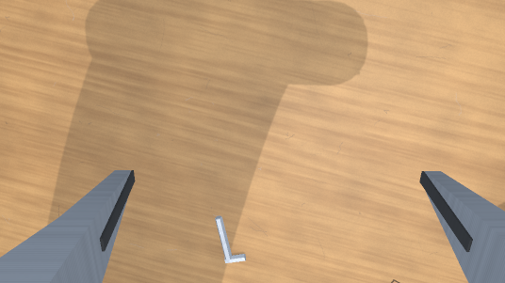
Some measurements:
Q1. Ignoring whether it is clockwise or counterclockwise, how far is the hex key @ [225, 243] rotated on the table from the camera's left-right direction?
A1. ~78 deg

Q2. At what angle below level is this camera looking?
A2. ~71 deg

